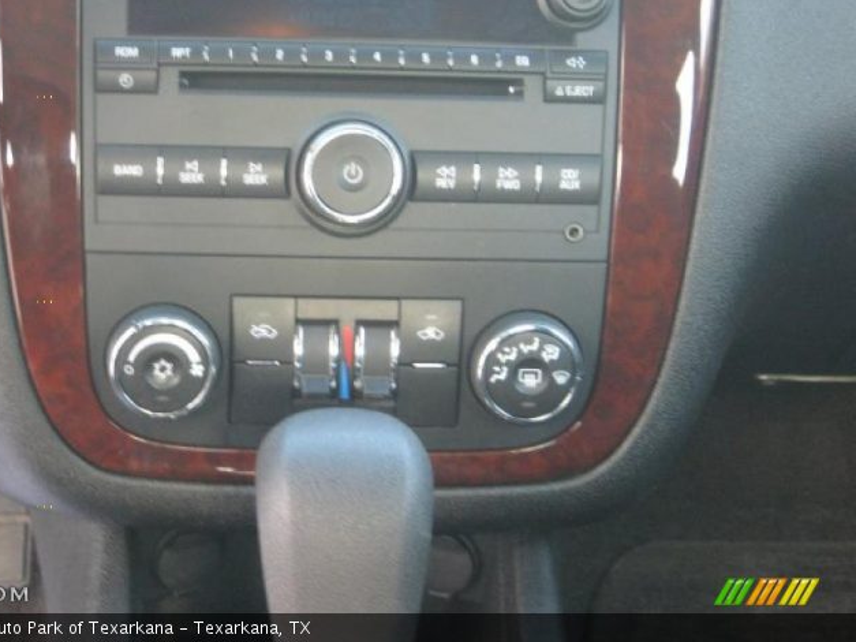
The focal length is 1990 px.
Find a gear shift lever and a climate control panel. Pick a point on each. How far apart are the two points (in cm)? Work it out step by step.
Gear shift lever: pixel (344, 512), depth ≈ 64.4 cm
Climate control panel: pixel (341, 347), depth ≈ 71.8 cm
Difference across the image ≈ 4.9 cm
Depth difference = 71.8 - 64.4 = 7.4 cm
Total distance = √(difference across the image² + depth difference²) = √(4.9² + 7.4²) = 8.9 cm
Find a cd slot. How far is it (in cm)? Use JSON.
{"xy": [355, 84], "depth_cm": 70.6}
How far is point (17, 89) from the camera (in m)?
0.706
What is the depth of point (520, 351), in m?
0.719
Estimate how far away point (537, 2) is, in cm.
70.8
